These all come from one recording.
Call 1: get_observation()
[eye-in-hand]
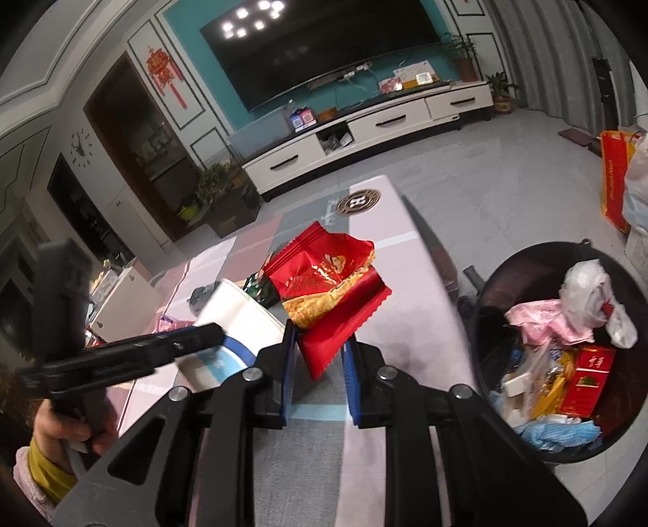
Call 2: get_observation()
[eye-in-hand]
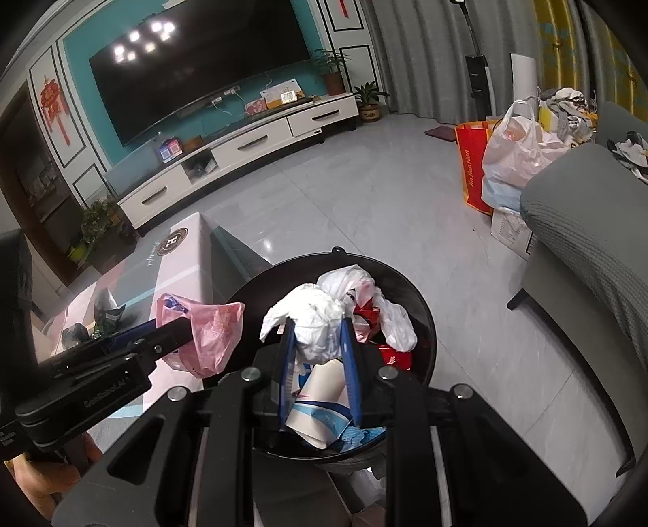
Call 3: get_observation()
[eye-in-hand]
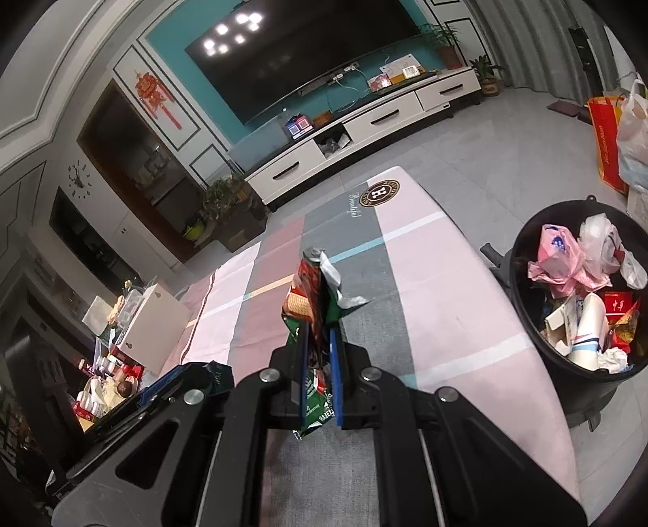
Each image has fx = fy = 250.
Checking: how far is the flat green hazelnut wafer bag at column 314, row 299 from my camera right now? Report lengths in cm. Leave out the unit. 11.9
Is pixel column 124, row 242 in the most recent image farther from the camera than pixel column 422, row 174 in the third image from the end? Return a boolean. true
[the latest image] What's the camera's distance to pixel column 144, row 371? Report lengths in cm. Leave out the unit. 49.2
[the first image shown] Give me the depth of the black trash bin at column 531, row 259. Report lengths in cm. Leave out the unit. 19.8
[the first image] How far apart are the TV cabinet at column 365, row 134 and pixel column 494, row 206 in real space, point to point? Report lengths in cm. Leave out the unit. 109.5
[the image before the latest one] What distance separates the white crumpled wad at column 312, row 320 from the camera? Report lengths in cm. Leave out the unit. 11.3
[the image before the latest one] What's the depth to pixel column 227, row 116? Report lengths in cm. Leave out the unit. 165.0
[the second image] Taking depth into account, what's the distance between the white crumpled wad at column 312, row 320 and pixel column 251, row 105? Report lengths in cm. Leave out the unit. 211.6
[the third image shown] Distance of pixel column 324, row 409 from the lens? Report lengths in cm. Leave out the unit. 13.2
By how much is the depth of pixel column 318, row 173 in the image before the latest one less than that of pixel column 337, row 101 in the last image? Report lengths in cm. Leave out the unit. 23.1
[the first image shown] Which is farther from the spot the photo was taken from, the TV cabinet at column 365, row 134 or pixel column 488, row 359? TV cabinet at column 365, row 134
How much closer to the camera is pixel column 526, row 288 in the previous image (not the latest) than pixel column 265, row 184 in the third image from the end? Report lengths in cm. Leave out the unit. 136.9
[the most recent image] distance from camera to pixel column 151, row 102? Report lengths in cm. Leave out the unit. 149.8
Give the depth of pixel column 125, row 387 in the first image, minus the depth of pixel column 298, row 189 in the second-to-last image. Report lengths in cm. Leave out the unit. -102.2
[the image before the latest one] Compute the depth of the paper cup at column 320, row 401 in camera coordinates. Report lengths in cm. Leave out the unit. 22.0
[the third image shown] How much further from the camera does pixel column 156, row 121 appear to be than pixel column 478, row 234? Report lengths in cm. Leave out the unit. 87.3
